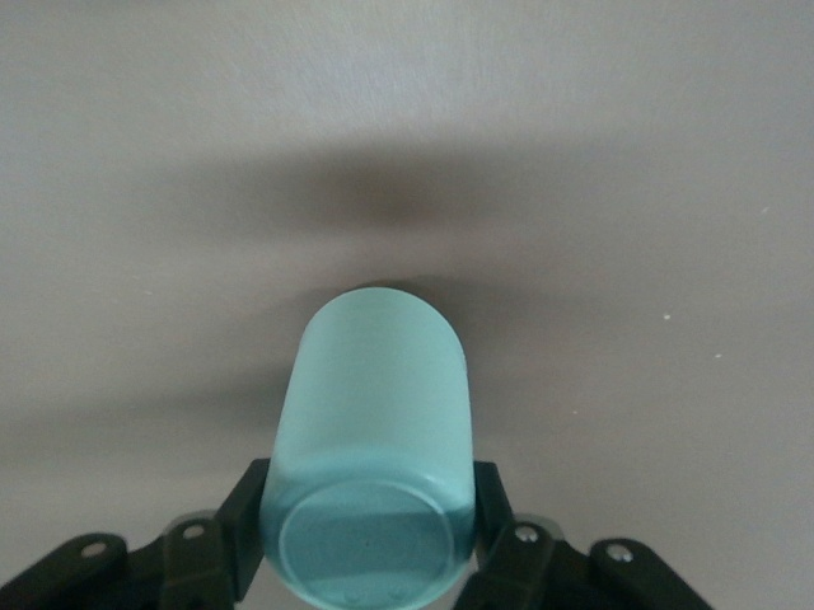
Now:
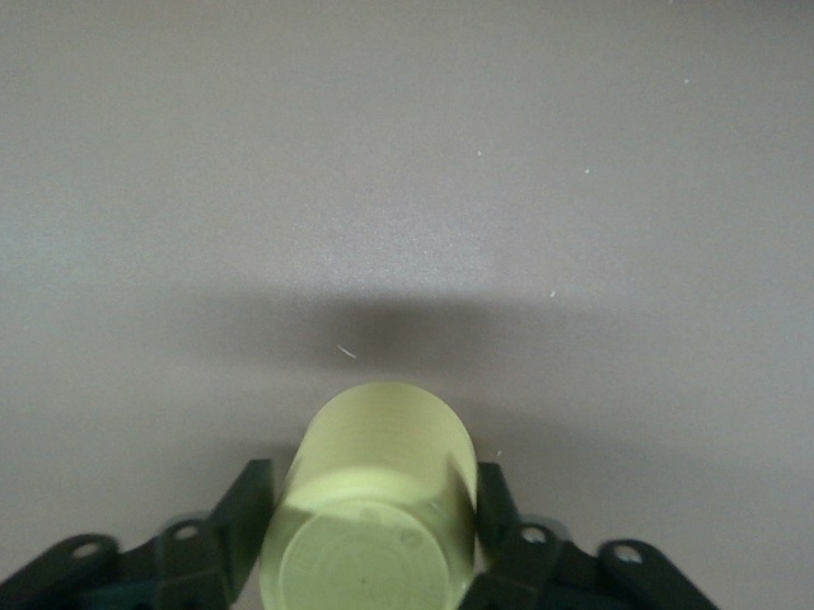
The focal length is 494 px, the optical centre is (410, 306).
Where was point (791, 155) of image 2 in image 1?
out of view
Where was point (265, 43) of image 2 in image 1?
out of view
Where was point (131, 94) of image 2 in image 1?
out of view
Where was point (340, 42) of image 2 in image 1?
out of view
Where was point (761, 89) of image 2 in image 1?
out of view
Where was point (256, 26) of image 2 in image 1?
out of view
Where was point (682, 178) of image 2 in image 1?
out of view
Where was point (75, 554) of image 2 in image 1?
on the gripper
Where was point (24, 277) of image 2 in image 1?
out of view
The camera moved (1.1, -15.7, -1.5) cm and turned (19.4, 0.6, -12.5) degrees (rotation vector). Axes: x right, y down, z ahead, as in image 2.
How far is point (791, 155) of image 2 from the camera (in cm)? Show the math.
Match in image 1: out of view, so can't triangulate
Depth ~ 20.2 cm
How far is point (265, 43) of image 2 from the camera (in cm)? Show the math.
Match in image 1: out of view, so can't triangulate
Depth ~ 20.4 cm
